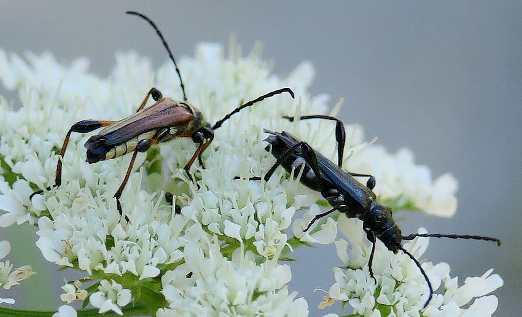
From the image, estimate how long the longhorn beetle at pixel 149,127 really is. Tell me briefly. Looks like 0.8 inches.
